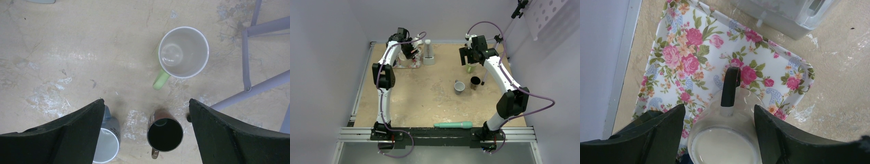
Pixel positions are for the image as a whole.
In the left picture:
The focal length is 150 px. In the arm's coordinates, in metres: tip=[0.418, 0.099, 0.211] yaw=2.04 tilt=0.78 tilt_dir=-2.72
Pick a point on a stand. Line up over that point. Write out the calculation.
Stand: at (260, 88)
Where the gripper would land: (142, 92)
Gap right in the picture ≈ 0.171 m
Gap up in the picture ≈ 0.016 m
Picture right, in the arm's axes = (cos(yaw), sin(yaw)) = (cos(2.04), sin(2.04)) = (-0.452, 0.892)
Picture up, in the arm's axes = (-sin(yaw), cos(yaw)) = (-0.892, -0.452)
Move = gap right × picture right + gap up × picture up = 0.171 × (-0.452, 0.892) + 0.016 × (-0.892, -0.452) = (-0.092, 0.145) m
Target = tip + move = (0.418, 0.099) + (-0.092, 0.145) = (0.326, 0.244) m
Distance to move = √((-0.092)² + 0.145²) = 0.172 m
Lined up before moving (within 0.02 m)? 0.172 ≥ 0.02, so no
